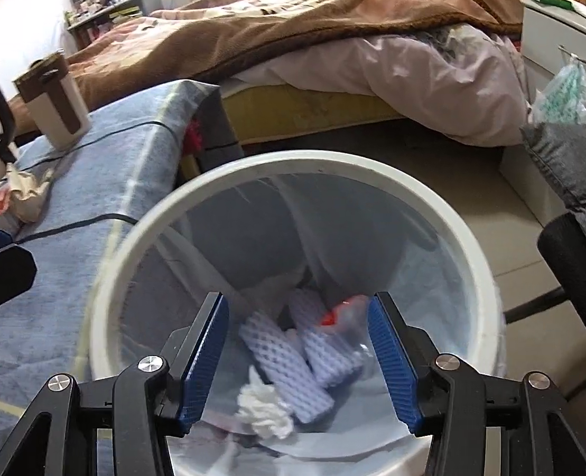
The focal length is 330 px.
> Along the viewing direction, how far away is the spot at pixel (428,139)? No need to be exact.
That's 1046 millimeters.
> Kindly provide the distance between the spot at pixel (537,65) and the spot at pixel (398,298). No need to be exact.
Around 773 millimeters.
> What's the distance between the spot at pixel (428,139) and the spot at pixel (111,43)? No need to be exact.
Around 1512 millimeters, point to point.
> Tell me if the spot at pixel (408,451) is beyond 180 millimeters from the camera.
No.
> quick q: the spot at pixel (537,65) farther from cam than the spot at pixel (398,298)?
Yes.
> Tell me the distance between the camera and the spot at pixel (111,43). No need to be exact.
Estimated at 1203 millimeters.
> Estimate the distance that separates the spot at pixel (322,176) and the spot at pixel (408,451). No need to be exact.
Roughly 198 millimeters in a straight line.
